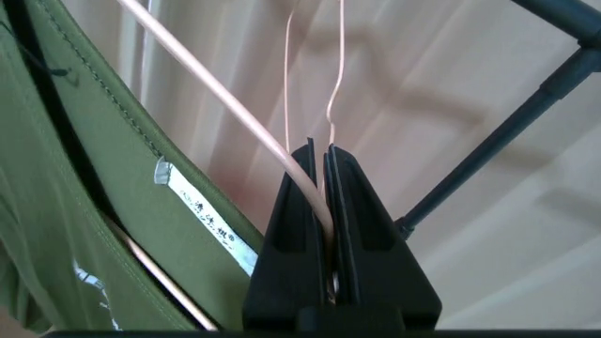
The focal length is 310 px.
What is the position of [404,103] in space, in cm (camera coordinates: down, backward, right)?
(-11.9, -54.5, 19.1)

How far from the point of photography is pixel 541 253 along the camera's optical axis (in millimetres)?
622

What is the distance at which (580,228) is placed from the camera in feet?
1.85

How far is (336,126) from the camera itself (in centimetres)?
61.7

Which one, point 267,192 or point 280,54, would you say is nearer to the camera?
point 280,54

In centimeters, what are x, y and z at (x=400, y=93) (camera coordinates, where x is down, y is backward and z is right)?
(-13.5, -53.5, 18.1)

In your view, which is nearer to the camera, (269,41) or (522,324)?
(269,41)

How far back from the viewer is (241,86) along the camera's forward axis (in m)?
0.62

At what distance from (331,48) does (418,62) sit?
0.14m

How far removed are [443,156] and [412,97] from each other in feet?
0.50

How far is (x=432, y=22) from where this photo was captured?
1.488 ft

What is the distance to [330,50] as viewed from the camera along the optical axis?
517 mm

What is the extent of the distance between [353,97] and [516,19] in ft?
0.85

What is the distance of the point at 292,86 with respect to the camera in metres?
0.58

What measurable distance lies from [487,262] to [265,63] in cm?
65.1

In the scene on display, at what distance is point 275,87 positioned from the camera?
58.6 cm

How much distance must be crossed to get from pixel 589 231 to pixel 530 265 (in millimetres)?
135

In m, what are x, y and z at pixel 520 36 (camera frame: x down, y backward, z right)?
(-0.194, -0.435, 0.323)

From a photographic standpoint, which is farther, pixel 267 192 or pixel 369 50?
pixel 267 192

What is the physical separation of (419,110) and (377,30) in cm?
15.9

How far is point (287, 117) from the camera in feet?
2.08
